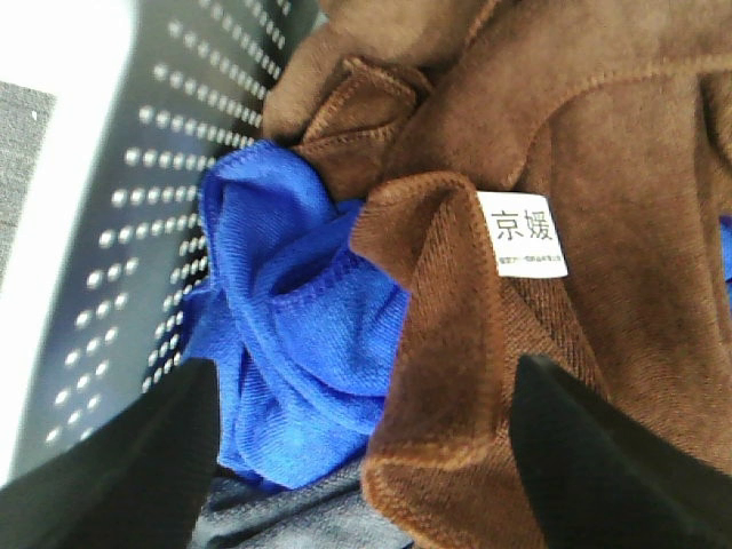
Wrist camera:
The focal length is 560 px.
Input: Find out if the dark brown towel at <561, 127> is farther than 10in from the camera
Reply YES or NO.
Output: NO
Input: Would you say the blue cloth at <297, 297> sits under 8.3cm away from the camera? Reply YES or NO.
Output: NO
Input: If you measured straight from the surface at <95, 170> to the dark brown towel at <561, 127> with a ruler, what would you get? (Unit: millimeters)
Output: 137mm
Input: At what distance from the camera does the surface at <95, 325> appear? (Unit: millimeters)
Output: 148mm
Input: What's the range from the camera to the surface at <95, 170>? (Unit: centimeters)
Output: 12.2cm
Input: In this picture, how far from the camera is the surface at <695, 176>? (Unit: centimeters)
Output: 17.1cm
